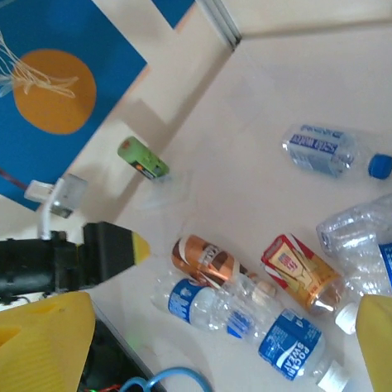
**Does the blue-labelled bottles seen at column 288, row 343 lie on the left-hand or right-hand side of the gripper? Answer in JSON.**
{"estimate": "right"}

**Moving forward 280 millimetres along where it's aimed, does the hand stay short of the blue-labelled bottles seen at column 288, row 343? Answer in JSON.**
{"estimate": false}

**How far up or down in the gripper frame must the TCP shift to be aligned with the blue-labelled bottles seen at column 288, row 343 in millimeters? Answer in JSON. Positive means down.**
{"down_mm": 217}

